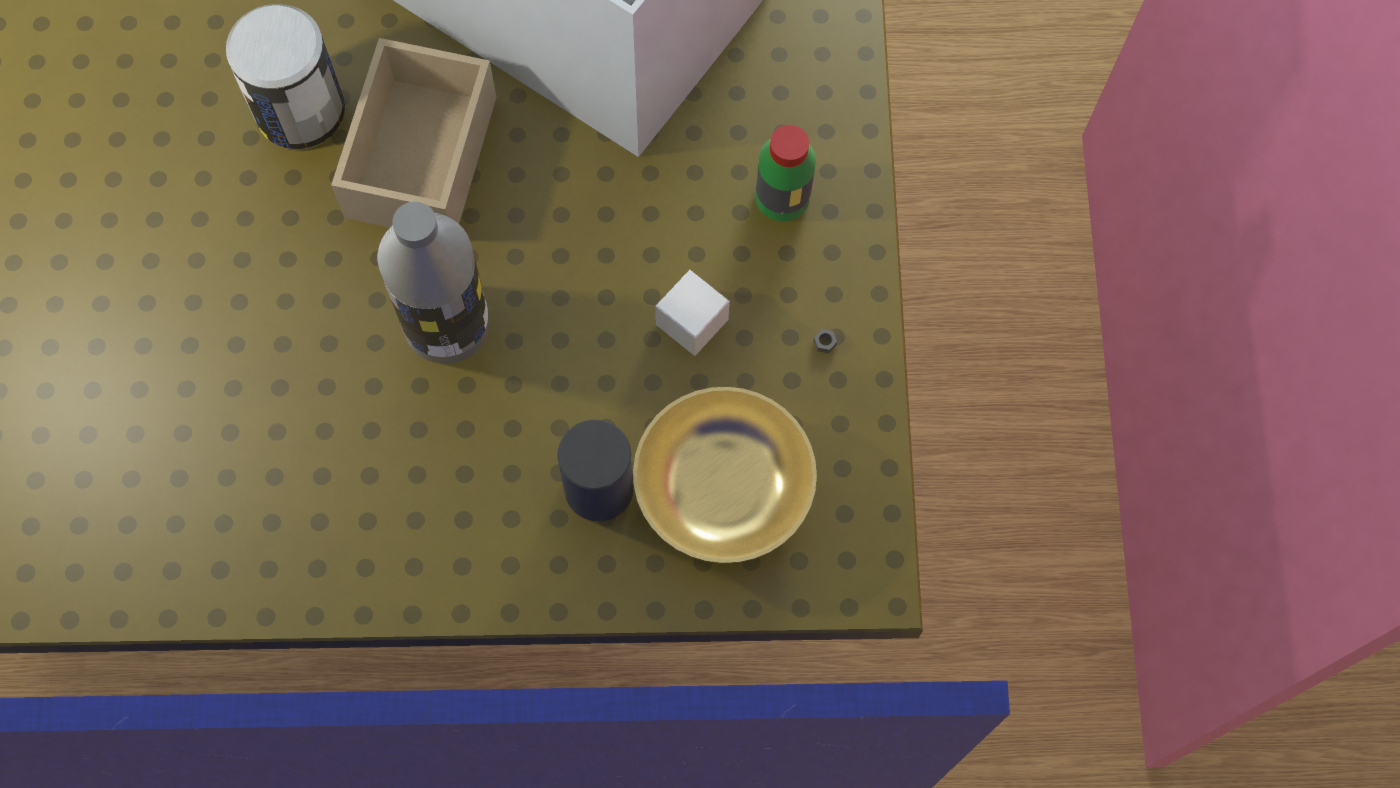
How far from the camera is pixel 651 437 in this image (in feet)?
4.477

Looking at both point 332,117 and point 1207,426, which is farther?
point 1207,426

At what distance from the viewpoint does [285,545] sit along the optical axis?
136.7 centimetres

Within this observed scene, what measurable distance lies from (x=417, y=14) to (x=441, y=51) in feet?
0.310

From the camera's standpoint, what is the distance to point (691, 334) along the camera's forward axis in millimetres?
1386

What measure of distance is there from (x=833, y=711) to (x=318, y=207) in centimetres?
65.1

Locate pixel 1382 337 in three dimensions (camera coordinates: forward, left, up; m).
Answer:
(1.345, -0.509, 0.042)

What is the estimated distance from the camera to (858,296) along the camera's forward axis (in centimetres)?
144.2

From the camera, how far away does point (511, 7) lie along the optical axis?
1391 mm

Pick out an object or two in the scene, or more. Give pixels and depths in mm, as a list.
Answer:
- bowl (724,474): 1387 mm
- bin (414,133): 1482 mm

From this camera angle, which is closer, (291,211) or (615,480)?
(615,480)

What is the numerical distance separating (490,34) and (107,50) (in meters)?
0.329

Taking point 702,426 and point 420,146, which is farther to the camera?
point 420,146

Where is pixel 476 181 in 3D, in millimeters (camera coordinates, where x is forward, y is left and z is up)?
(1472, 183, 174)

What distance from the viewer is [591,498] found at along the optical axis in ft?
4.322

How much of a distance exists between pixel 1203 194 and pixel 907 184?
1.786 ft

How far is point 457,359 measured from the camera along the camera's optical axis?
141.4cm

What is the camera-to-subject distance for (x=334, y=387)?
141.0 cm
